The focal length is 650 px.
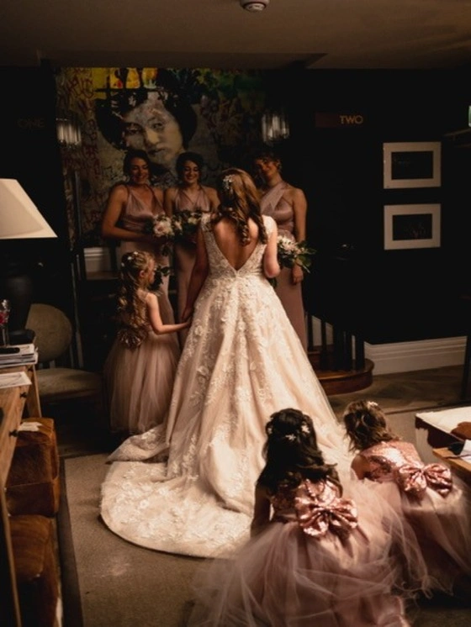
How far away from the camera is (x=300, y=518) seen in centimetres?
223

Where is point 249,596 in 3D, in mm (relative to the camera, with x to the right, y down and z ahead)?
(48, 974, 2244)

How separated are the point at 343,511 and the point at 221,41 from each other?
3.83 metres

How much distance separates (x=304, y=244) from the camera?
4.60m

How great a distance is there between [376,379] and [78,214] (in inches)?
114

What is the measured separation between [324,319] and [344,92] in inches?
81.9

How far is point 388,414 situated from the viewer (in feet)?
15.4

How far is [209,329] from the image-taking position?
3811 millimetres

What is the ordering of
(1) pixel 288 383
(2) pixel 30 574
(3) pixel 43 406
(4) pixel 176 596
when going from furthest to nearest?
(3) pixel 43 406 → (1) pixel 288 383 → (4) pixel 176 596 → (2) pixel 30 574

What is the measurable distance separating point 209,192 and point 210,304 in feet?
5.92

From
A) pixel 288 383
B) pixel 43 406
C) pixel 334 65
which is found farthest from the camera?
pixel 334 65

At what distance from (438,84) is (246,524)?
466 centimetres

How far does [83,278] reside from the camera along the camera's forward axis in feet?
19.0

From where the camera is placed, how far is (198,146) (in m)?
6.64

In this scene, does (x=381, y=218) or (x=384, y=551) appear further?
(x=381, y=218)

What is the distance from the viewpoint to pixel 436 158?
5992 mm

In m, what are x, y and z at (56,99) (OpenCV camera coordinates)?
(-1.72, -2.06, 6.28)

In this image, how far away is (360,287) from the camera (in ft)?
19.9

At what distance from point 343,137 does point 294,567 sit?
466 cm

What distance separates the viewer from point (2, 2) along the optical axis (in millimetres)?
3781

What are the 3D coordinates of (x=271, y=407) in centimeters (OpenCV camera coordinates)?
(20, 53, 366)

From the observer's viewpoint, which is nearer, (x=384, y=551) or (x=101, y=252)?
(x=384, y=551)

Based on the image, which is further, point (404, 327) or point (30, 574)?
point (404, 327)
